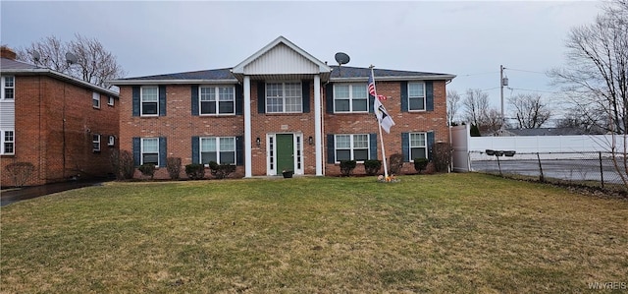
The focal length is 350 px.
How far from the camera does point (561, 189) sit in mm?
10805

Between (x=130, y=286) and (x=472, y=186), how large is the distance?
10511mm

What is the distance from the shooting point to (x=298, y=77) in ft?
55.1

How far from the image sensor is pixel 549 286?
4133mm

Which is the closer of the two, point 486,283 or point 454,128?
point 486,283

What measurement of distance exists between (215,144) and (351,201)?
10.3m

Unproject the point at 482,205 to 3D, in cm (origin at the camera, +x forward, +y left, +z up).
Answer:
(860, -408, -140)

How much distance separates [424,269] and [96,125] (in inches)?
842

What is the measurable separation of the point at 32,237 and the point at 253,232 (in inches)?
154

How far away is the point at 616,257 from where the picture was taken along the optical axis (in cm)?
504

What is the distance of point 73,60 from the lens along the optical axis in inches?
773

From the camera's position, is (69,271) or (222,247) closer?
(69,271)

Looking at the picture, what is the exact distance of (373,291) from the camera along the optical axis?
4062 mm

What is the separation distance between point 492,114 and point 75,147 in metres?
61.3

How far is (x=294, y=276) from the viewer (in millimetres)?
4512

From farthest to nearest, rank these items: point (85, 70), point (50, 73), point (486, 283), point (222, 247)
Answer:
1. point (85, 70)
2. point (50, 73)
3. point (222, 247)
4. point (486, 283)

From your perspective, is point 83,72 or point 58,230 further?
point 83,72

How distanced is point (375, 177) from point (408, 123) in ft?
13.8

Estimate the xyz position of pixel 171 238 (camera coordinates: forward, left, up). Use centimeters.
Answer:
(614, 247, -158)

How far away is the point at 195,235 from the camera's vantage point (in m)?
6.29

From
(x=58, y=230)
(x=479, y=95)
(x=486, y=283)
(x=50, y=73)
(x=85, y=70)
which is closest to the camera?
(x=486, y=283)

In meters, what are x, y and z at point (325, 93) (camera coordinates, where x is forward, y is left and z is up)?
(17.88, -0.57, 2.67)

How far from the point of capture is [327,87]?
17.9m
